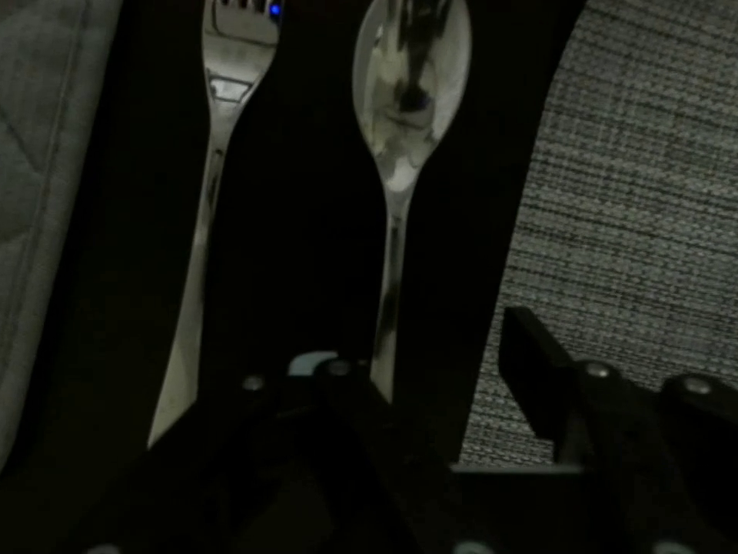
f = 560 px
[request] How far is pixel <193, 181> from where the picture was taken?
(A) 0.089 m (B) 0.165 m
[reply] (B)
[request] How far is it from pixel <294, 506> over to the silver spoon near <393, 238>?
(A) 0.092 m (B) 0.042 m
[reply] (A)
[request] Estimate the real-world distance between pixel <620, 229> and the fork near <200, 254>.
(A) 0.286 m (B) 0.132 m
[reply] (B)
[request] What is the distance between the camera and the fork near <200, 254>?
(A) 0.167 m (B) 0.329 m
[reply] (A)
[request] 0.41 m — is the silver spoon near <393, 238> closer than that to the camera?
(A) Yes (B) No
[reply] (A)
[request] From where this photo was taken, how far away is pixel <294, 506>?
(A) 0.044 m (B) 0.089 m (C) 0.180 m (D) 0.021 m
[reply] (C)
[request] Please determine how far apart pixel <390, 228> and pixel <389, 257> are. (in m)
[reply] 0.009 m
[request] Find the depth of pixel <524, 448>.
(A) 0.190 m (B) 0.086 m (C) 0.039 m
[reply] (A)
